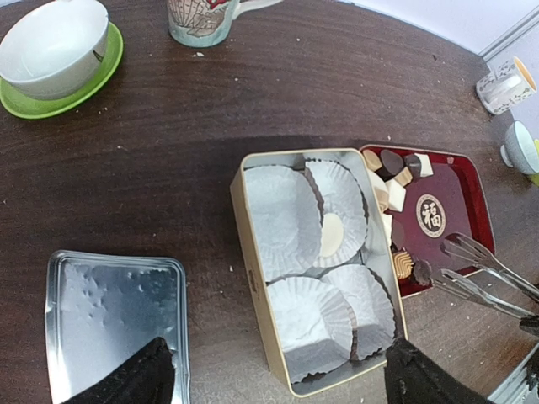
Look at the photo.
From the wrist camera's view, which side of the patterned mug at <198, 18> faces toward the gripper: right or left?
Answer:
right
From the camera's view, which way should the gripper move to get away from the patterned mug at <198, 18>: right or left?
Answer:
right
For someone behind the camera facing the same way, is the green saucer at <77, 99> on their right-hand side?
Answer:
no
